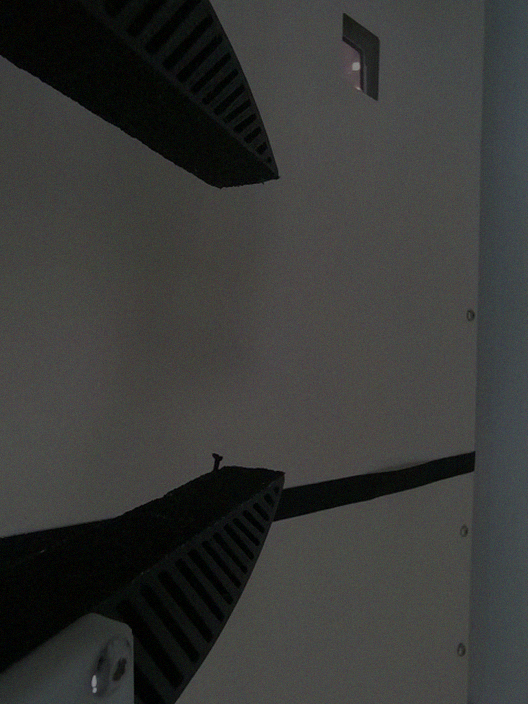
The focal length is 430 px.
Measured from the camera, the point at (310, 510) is 14.2 inches away.
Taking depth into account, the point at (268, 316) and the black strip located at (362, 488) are 7.5 inches apart.
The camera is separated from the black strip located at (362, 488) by 15.8 inches.
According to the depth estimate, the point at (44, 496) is 9.5 inches from the camera.
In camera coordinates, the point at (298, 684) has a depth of 14.1 inches.
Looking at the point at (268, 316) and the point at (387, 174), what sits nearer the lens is the point at (268, 316).
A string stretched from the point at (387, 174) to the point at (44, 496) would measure 15.5 inches.
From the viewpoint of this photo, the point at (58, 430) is 9.7 inches away.
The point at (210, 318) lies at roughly 11.9 inches from the camera.
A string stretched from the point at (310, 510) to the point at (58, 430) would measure 8.4 inches.
